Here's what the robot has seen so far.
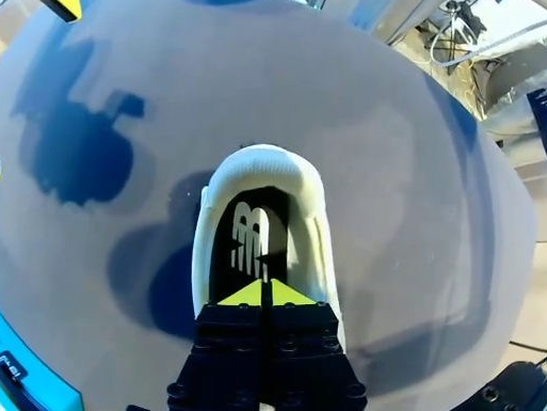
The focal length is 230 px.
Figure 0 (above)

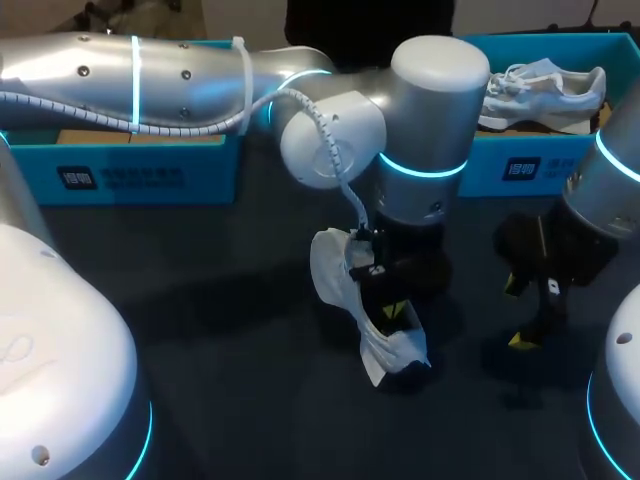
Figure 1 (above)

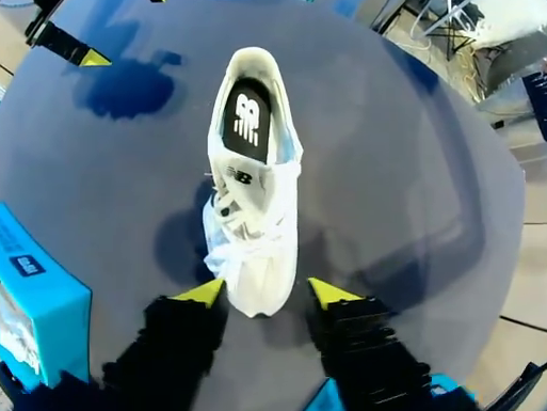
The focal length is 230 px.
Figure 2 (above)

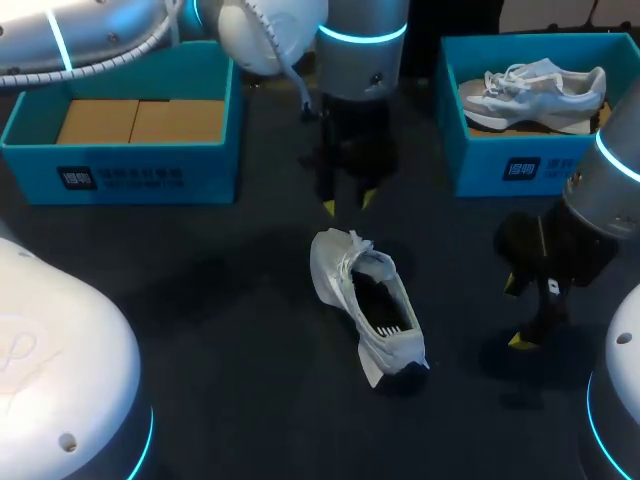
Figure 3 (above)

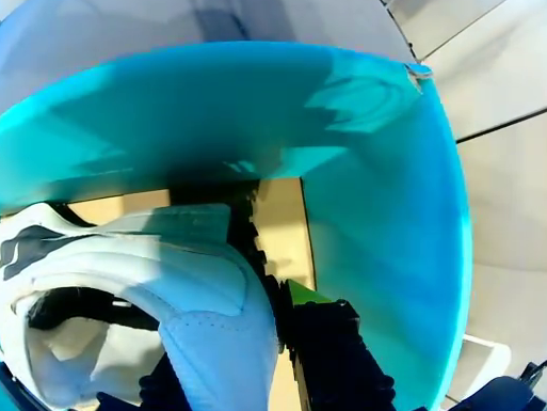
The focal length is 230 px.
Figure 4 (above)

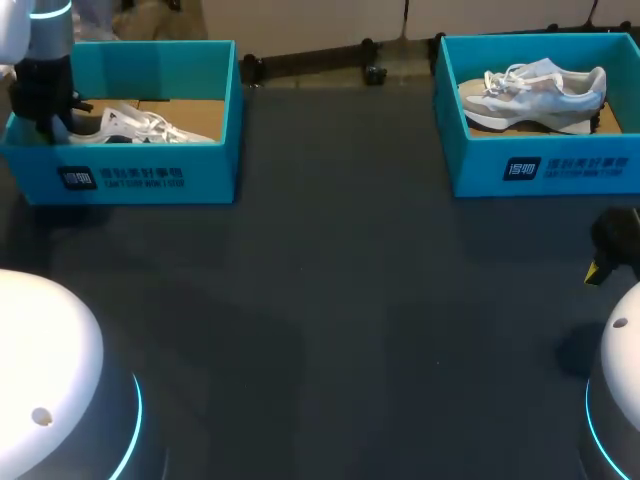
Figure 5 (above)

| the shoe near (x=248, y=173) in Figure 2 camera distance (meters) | 0.194 |
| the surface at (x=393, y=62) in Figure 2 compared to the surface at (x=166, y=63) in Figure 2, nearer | surface at (x=166, y=63) in Figure 2 |
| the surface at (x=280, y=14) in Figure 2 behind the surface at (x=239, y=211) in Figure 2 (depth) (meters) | 0.104 |
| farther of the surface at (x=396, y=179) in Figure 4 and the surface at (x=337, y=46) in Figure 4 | surface at (x=337, y=46) in Figure 4 |
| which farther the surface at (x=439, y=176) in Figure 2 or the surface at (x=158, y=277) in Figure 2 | surface at (x=439, y=176) in Figure 2 |
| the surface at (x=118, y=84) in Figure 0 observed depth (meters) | 0.182 |
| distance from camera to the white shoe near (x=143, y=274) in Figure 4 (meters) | 0.067 |
